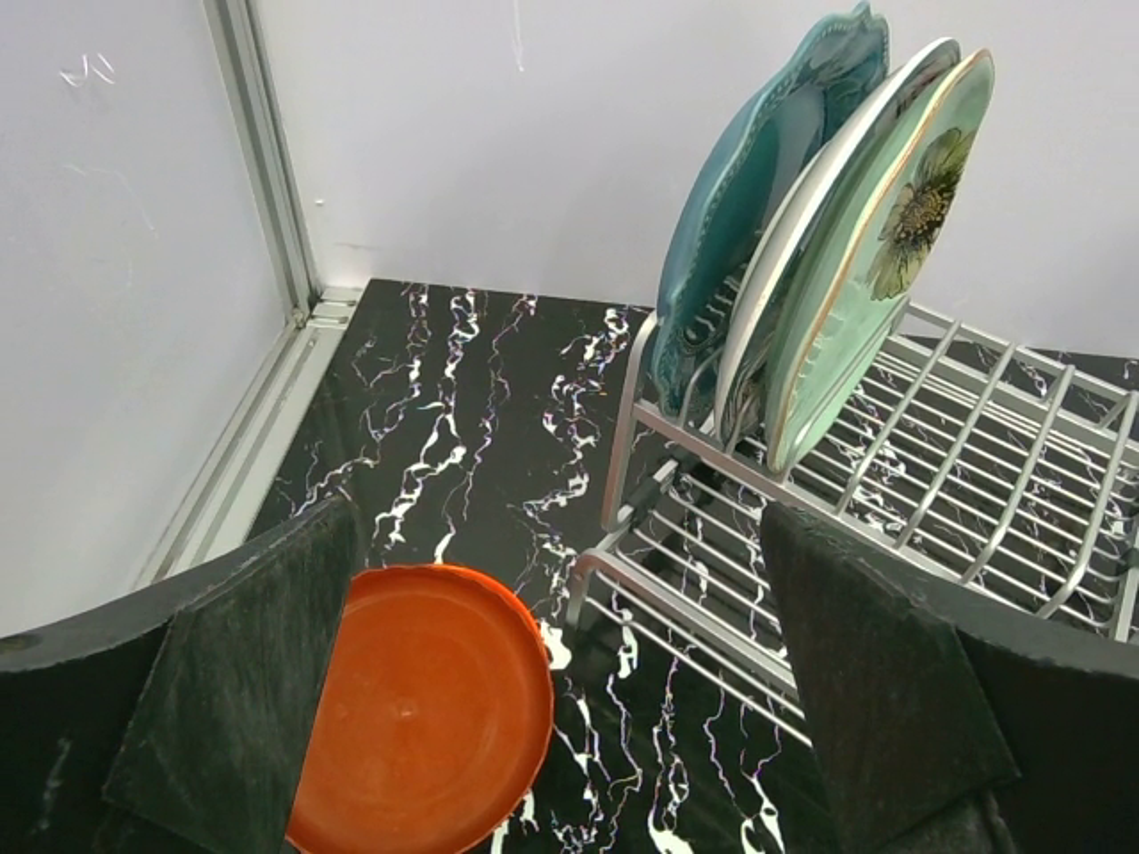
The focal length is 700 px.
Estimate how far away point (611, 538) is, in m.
0.455
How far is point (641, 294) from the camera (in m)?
0.751
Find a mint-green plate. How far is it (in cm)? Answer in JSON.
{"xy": [919, 187], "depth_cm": 35.0}
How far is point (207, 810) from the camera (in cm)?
8.8
